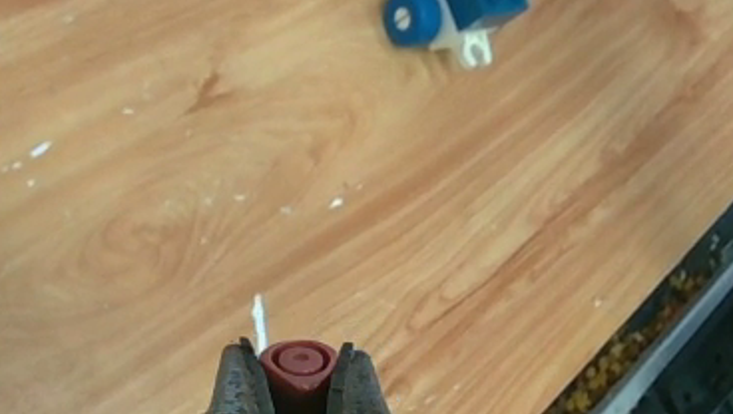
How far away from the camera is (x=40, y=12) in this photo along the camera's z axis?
1.033ft

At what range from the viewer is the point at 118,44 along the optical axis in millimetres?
331

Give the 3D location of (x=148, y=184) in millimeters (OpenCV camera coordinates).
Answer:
(-82, -8, 321)

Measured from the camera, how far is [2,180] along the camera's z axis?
11.39 inches

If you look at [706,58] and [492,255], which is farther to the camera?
[706,58]

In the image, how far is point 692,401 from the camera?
1.531 ft

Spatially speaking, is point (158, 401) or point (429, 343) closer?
point (158, 401)

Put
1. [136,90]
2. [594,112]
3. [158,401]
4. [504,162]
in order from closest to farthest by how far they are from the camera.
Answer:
[158,401] < [136,90] < [504,162] < [594,112]

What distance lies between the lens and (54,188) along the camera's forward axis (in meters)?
0.299

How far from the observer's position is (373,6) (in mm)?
417

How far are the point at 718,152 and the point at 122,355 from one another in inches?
16.34

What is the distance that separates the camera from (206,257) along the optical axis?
32.7 cm

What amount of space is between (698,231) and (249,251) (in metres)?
0.308

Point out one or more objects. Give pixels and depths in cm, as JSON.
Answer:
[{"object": "dark red cap", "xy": [297, 373], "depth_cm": 12.6}]

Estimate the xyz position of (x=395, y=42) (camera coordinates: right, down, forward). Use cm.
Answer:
(1.3, -7.7, 41.2)

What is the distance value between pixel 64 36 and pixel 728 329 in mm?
392

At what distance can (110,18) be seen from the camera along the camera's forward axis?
332 millimetres

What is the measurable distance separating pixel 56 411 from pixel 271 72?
0.549 feet
